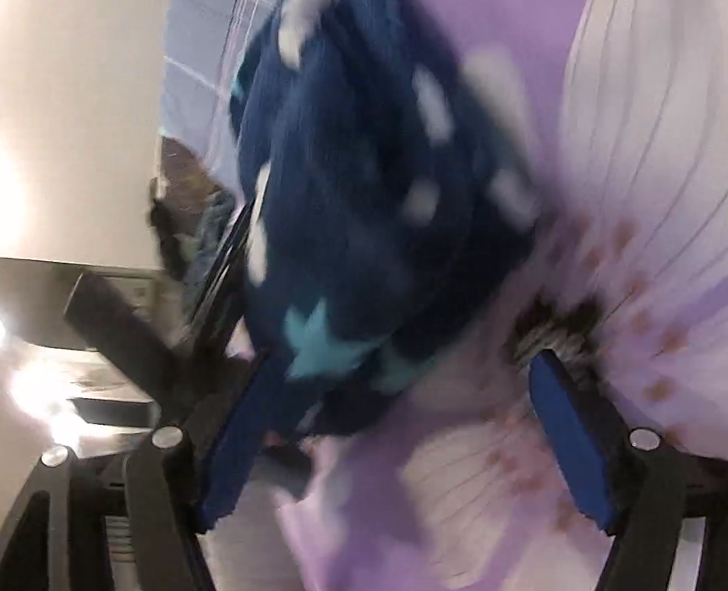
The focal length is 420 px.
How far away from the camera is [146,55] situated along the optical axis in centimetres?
116.0

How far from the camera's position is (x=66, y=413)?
3665 mm

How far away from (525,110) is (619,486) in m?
0.125

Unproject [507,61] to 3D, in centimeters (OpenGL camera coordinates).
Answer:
(5.5, 9.0, -13.8)

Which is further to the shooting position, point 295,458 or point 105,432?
point 105,432

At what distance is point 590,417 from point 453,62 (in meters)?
0.161

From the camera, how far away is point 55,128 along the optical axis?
51.89 inches

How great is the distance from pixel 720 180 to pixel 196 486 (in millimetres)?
127

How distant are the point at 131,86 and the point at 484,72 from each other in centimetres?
158.0

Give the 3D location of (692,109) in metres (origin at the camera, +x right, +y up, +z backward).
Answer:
(0.078, 0.043, -0.071)

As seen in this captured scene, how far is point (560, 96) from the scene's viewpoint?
118 mm

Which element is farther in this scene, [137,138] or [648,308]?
[137,138]

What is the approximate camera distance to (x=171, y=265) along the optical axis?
177.6 centimetres

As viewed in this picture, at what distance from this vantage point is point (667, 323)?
8.6 centimetres

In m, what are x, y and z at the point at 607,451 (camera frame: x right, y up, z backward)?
(0.047, -0.033, -0.070)

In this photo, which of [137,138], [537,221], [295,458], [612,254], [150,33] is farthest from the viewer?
[137,138]

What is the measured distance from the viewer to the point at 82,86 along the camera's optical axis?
120.3 centimetres

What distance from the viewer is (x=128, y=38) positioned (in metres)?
1.093

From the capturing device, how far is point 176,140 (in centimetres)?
131.8

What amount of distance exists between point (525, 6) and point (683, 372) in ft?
0.449

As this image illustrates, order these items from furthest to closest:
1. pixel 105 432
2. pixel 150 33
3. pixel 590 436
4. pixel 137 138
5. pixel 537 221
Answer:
pixel 105 432, pixel 137 138, pixel 150 33, pixel 537 221, pixel 590 436

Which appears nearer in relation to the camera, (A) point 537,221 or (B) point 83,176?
(A) point 537,221
